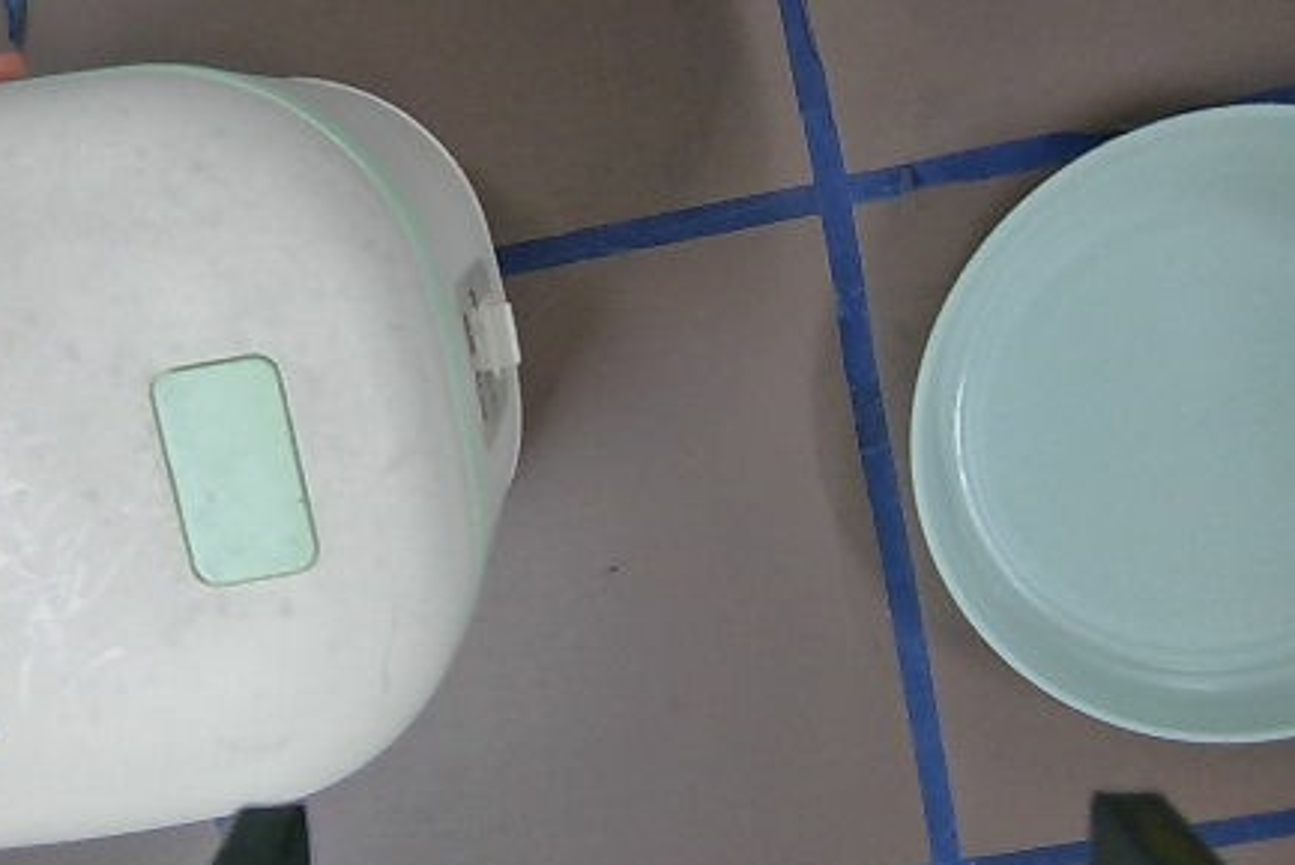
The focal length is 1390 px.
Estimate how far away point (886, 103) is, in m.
0.440
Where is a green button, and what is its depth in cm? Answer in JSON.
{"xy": [228, 438], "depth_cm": 27.6}
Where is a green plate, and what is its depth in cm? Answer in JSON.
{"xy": [1224, 438], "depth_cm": 44.5}
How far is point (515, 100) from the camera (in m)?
0.448
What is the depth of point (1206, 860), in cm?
13.2
